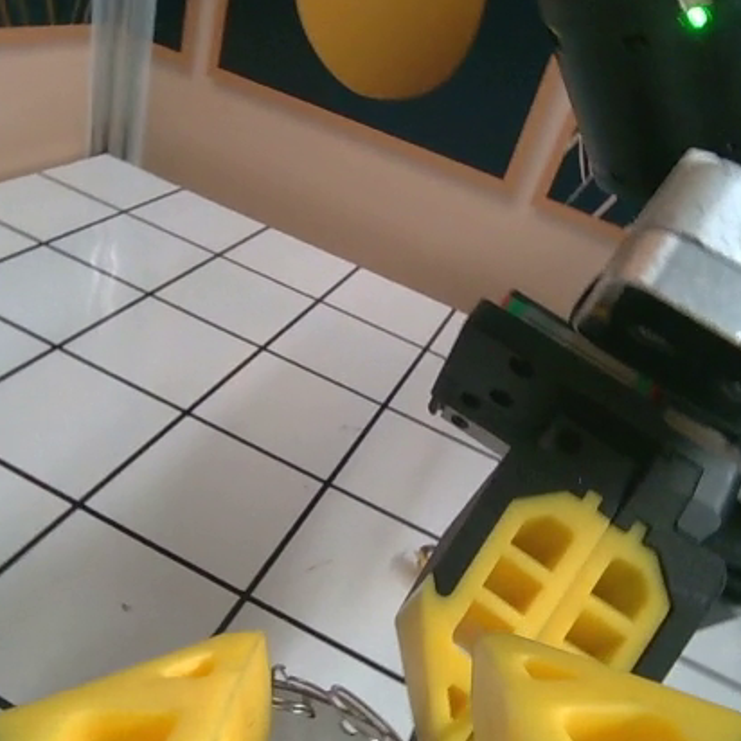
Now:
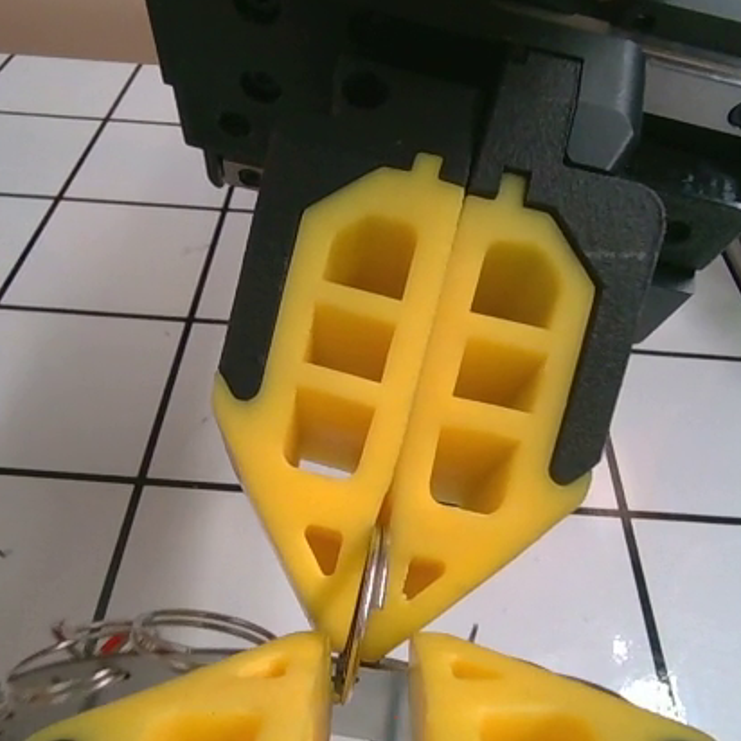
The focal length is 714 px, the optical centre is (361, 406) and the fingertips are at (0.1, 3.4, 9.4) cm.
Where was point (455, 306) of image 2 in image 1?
[582, 587]
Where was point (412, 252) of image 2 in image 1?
[567, 546]
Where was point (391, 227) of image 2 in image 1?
[559, 527]
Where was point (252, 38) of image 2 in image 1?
[510, 379]
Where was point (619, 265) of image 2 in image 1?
[689, 599]
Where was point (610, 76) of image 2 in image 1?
[717, 485]
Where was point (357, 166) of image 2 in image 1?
[552, 485]
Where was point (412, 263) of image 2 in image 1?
[565, 552]
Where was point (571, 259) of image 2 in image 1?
[660, 585]
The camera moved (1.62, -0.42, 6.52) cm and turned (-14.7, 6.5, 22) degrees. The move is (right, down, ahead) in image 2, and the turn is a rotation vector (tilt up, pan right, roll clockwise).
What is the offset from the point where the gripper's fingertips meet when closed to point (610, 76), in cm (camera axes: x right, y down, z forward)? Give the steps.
In image 1: (717, 485)
Lens distortion: small
Corrected for the turn = (717, 485) rotated by (14.7, -6.5, -22) degrees = (599, 184)
Parallax in y = 184 - 76 = 108 px
Pixels from centre = 184 - 406 = -222 px
Depth = (focal length × move down - pixels from centre × move ahead) / parallax = (714 × (-0.42) - (-222) × 6.52) / 108 = (-299.88 - (-1447.44)) / 108 = 1147.56 / 108 = 10.6 cm
Right of the camera = (x - centre x) × depth / focal length = (610 - 361) × 10.6 / 714 = 3.7 cm
Down from the camera = (y - centre y) × depth / focal length = (76 - 406) × 10.6 / 714 = -4.9 cm
From the fingertips = (right, down, depth) - fingertips = (3.7, -4.9, 10.6) - (0.1, 3.4, 9.4) = (3.6, -8.3, 1.2) cm
Between the fingers? no
